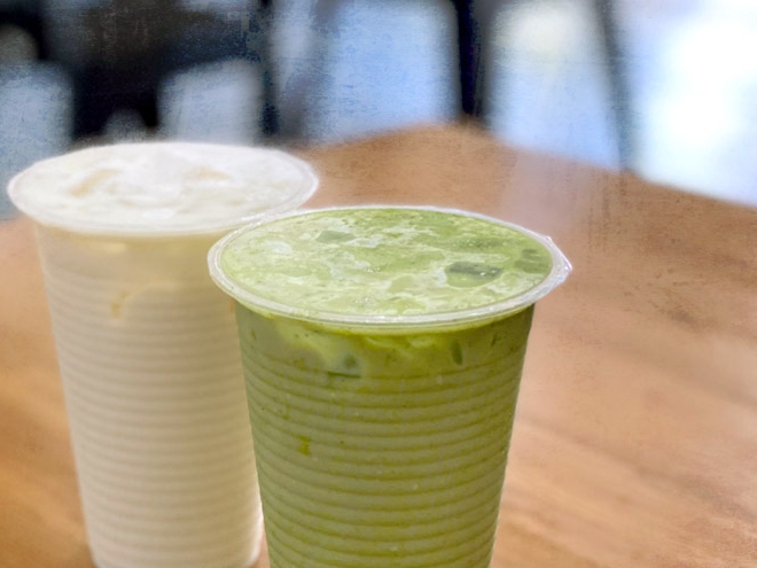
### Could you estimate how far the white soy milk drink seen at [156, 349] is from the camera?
54.2 centimeters

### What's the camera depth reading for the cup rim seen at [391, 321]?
44.9 centimeters

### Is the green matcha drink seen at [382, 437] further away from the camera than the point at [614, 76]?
no

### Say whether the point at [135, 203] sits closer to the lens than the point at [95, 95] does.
yes

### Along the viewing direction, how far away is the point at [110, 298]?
53.8 centimeters

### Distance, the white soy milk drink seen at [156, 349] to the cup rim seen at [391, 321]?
11.2 centimeters

